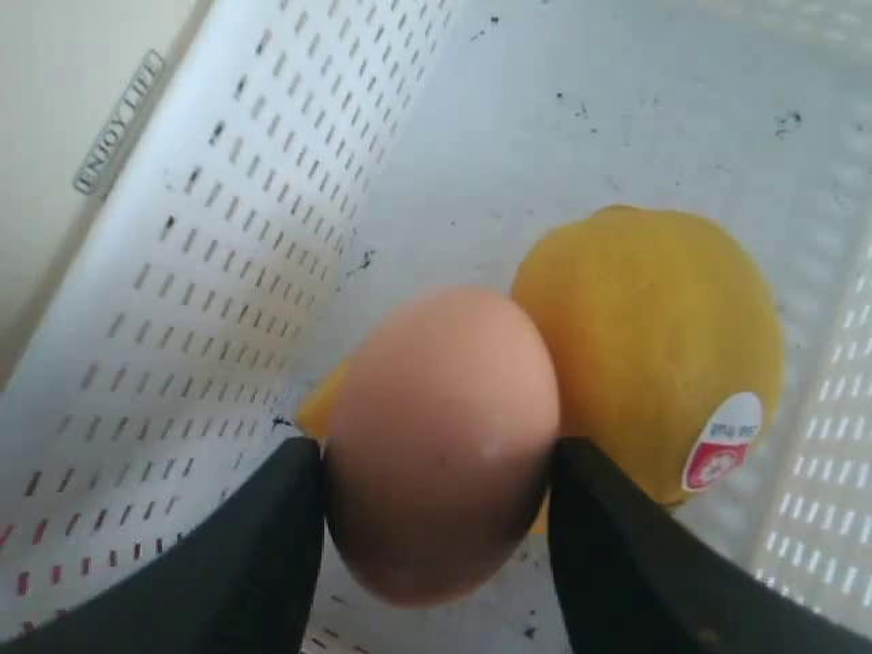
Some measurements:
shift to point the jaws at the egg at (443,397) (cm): right 0.2 / up 2.1
